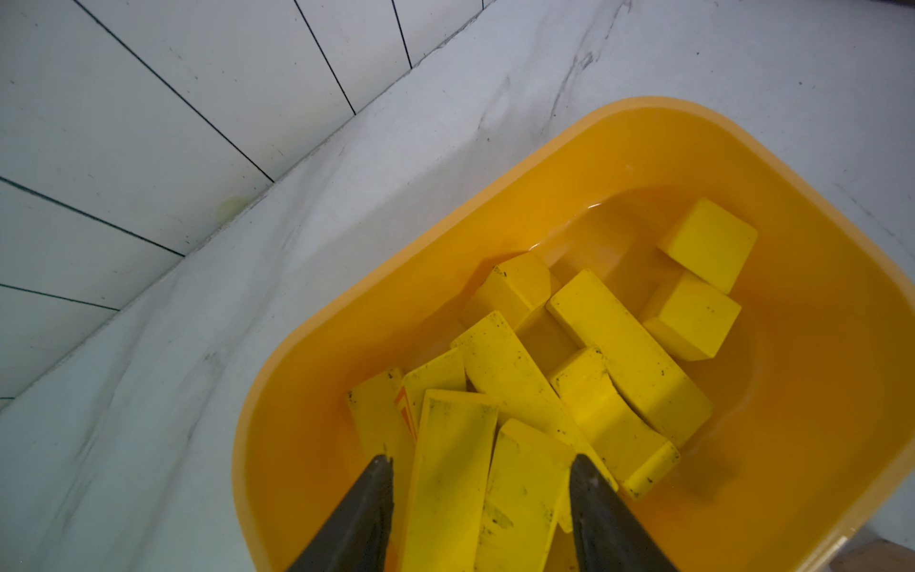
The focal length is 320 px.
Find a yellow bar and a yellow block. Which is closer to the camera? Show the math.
Yellow bar: pixel (662, 394), depth: about 15.7 cm
Yellow block: pixel (459, 413), depth: about 13.1 cm
Depths: 13.1 < 15.7
Answer: yellow block
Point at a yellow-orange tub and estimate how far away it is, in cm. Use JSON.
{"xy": [802, 454], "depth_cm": 12.8}
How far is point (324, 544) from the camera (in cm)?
6.4
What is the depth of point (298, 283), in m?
0.20
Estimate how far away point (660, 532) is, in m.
0.14
